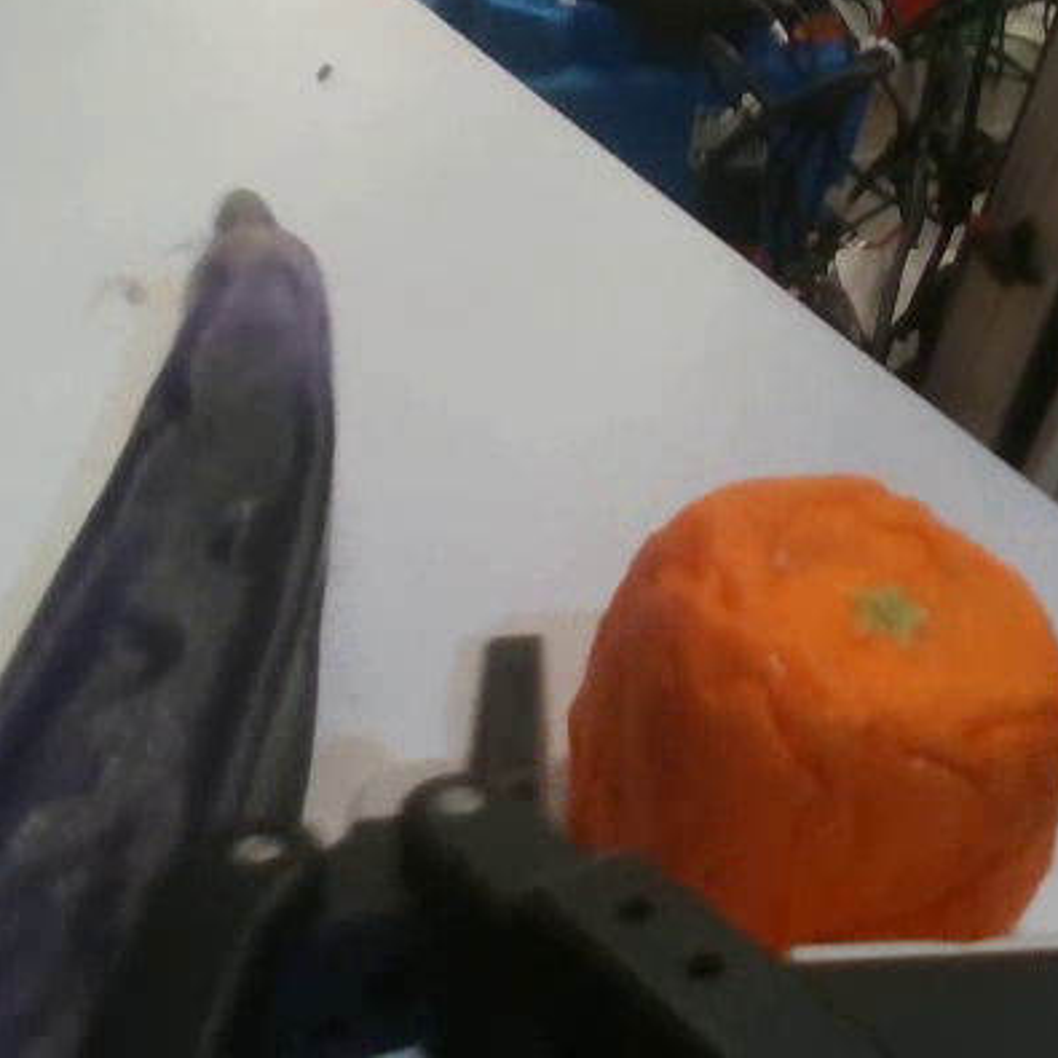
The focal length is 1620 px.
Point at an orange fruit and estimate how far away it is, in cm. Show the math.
Pixel: (820, 716)
Endpoints: (613, 598), (1055, 840)
Apparent span = √((1055 − 613)² + (840 − 598)²) = 504 px
True span ≈ 5.2 cm
Distance = focal length × true span ÷ apparent span = 1620 × 5.2 ÷ 504 = 16.7 cm
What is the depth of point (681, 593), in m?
0.172
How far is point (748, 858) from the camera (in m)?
0.163
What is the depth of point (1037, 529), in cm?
29.5
